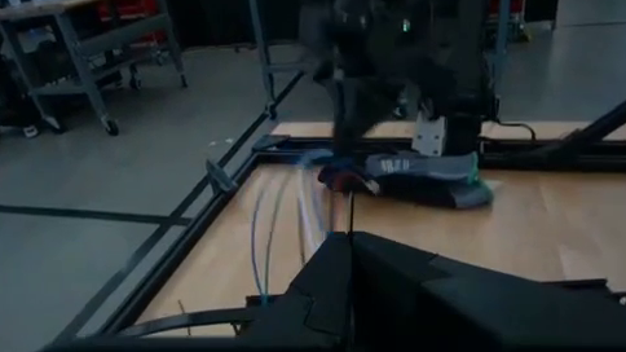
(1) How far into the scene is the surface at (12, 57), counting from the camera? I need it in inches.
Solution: Maybe 126.6 in.
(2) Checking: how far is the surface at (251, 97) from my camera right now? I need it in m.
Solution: Approximately 3.540 m.
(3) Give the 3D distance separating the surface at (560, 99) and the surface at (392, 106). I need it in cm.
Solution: I get 271.3 cm.
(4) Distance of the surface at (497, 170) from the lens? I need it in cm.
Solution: About 66.2 cm from the camera.
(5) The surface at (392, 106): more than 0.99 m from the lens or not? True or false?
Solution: false
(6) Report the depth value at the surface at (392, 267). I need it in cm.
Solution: It's roughly 7.4 cm from the lens.
